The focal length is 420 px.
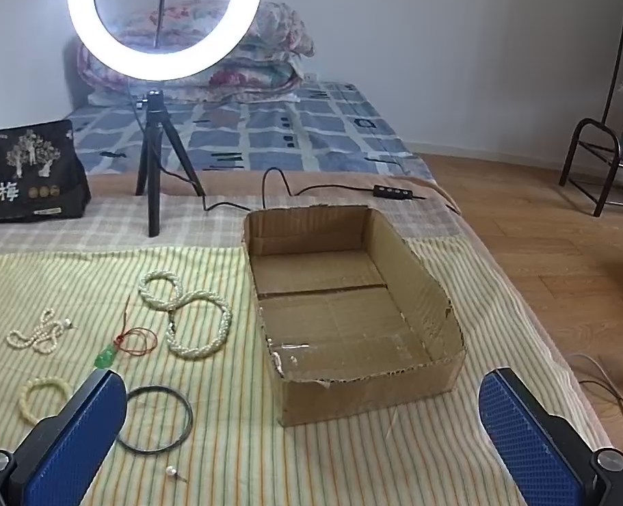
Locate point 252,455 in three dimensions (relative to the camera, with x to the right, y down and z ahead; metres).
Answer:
(-0.046, 0.160, 0.303)

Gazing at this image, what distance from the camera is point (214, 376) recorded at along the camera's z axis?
1.192ft

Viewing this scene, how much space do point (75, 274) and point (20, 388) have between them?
0.18 m

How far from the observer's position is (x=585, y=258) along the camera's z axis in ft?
4.08

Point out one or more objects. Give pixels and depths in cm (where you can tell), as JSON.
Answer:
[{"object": "open cardboard box", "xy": [351, 315], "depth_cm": 44.4}, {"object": "small pearl earring", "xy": [173, 473], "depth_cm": 27.7}, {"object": "cable", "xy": [391, 193]}, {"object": "black ring", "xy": [154, 418]}]

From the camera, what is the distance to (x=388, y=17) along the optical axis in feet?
5.13

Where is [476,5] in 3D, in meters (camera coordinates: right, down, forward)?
(0.736, -1.093, 1.529)

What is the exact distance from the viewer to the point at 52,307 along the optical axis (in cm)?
41.2

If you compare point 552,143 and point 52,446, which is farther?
point 552,143

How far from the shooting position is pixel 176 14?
3.533ft

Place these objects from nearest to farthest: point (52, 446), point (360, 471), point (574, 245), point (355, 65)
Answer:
point (52, 446) → point (360, 471) → point (574, 245) → point (355, 65)

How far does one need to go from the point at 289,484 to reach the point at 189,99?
3.962 feet

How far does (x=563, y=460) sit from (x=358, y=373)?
314 millimetres

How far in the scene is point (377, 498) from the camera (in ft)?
0.91

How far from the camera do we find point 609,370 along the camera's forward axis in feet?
2.67

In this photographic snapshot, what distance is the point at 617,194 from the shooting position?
5.790ft

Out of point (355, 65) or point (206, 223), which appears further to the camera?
point (355, 65)

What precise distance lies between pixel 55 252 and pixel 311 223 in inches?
13.69
